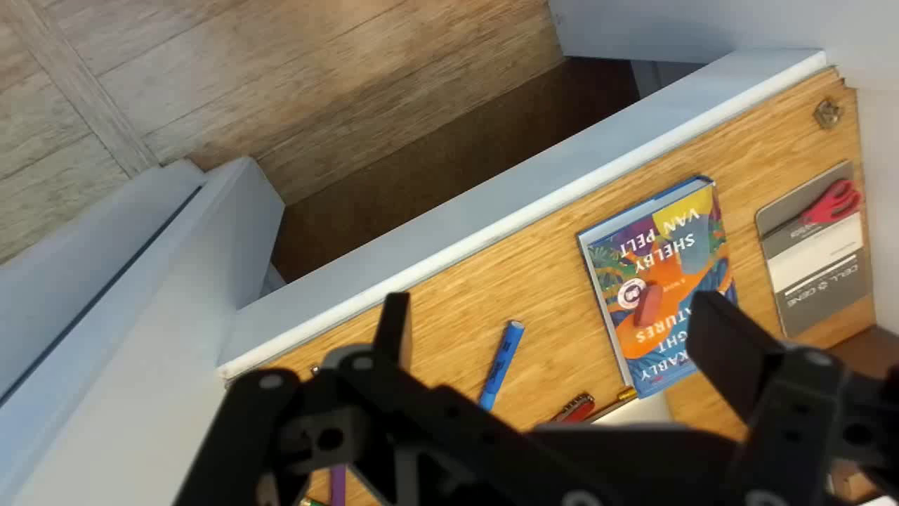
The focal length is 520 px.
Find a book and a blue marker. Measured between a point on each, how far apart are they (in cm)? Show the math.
Book: pixel (657, 247), depth ≈ 57.0 cm
Blue marker: pixel (513, 332), depth ≈ 59.5 cm
Difference across the image ≈ 18.4 cm
Depth difference = 59.5 - 57.0 = 2.5 cm
Total distance = √(difference across the image² + depth difference²) = √(18.4² + 2.5²) = 18.6 cm
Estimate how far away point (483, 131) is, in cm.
131.1
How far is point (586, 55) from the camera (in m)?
1.166
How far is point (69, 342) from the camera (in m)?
0.448
